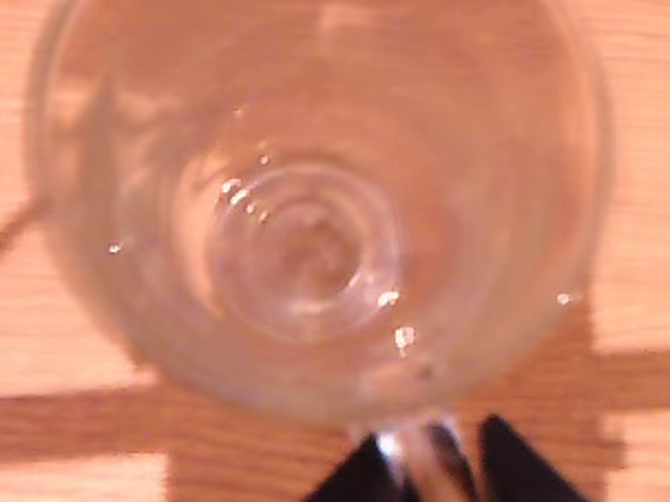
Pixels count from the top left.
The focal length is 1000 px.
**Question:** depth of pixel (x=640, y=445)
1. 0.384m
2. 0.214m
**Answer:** 2.

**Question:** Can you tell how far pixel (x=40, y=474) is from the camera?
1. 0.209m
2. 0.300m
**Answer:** 1.

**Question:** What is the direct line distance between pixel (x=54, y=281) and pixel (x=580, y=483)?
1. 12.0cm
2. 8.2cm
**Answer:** 1.

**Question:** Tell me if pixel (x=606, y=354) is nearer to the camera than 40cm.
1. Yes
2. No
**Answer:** 1.

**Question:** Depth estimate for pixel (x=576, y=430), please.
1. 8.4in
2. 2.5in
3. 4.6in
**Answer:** 1.

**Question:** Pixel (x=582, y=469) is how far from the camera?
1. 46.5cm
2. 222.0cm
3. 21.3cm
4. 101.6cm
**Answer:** 3.

